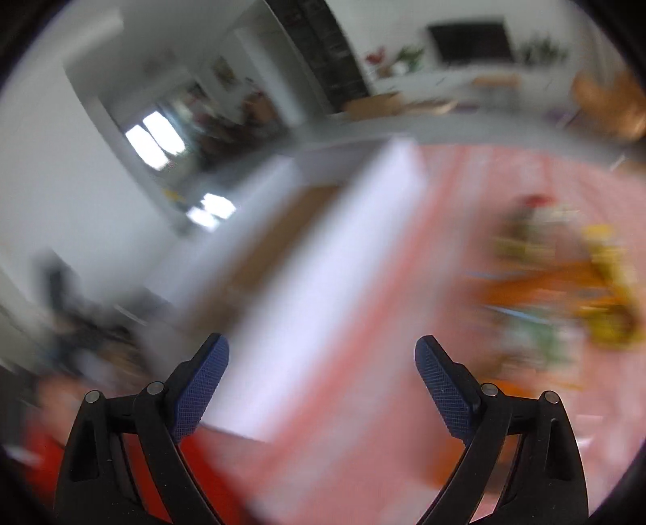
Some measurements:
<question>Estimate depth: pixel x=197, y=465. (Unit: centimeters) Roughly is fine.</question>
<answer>That's 21 cm.</answer>
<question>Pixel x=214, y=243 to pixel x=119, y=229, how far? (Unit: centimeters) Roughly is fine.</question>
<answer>That's roughly 180 cm.</answer>
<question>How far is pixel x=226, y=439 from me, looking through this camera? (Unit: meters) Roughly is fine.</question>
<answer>0.23 m from the camera.</answer>
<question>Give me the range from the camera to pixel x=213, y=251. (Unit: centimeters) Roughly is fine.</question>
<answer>The camera is 48 cm from pixel x=213, y=251.</answer>
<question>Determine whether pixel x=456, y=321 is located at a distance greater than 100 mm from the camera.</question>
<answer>yes</answer>
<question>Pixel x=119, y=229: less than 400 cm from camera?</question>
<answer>yes</answer>
